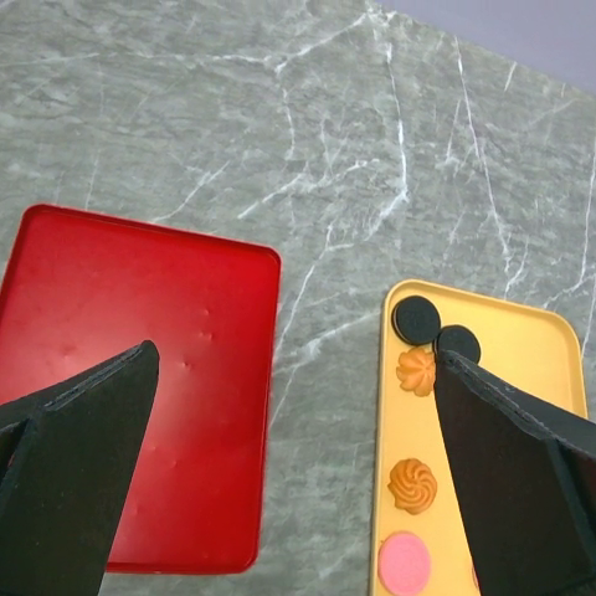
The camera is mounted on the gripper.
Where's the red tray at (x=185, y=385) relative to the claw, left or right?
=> left
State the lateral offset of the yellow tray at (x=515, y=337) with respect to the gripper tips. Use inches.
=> right by 8.0 in
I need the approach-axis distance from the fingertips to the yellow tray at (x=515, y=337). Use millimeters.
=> 199 mm
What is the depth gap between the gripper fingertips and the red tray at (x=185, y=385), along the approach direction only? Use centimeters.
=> 10.1 cm
